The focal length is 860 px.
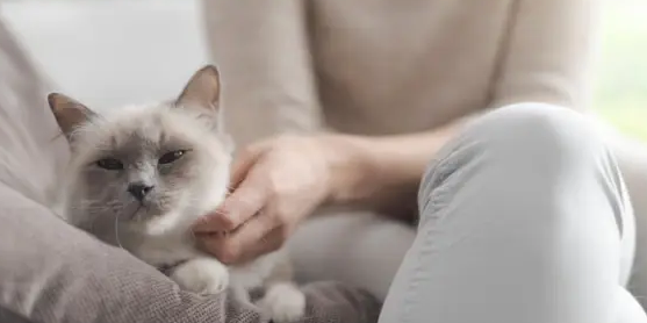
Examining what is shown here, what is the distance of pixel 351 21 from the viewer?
116 cm

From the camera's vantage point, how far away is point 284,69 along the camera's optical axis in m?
1.10

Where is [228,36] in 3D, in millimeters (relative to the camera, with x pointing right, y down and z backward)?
(-124, -162, -1117)

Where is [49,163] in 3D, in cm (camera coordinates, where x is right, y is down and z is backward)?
(-35, 0, -109)

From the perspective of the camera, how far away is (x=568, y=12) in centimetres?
109

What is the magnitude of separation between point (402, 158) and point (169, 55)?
77 cm

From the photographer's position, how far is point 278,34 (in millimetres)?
1105

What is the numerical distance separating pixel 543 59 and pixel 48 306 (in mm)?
685

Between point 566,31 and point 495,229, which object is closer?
point 495,229

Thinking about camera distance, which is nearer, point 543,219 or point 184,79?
point 543,219

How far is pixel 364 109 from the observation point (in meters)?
1.18

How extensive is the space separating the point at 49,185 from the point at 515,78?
1.92ft

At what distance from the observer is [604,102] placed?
1.67m

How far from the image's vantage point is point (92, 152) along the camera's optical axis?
80 centimetres

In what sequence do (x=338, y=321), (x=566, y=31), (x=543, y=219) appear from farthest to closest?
1. (x=566, y=31)
2. (x=338, y=321)
3. (x=543, y=219)

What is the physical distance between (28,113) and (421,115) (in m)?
0.52

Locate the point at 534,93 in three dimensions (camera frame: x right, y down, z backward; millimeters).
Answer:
(260, -83, -1060)

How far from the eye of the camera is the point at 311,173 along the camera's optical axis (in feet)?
3.10

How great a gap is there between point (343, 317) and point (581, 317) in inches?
9.8

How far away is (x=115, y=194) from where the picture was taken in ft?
2.52

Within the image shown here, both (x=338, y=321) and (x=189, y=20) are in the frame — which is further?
(x=189, y=20)

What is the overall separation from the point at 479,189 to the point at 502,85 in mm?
467

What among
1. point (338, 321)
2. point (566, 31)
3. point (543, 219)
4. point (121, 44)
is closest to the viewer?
point (543, 219)
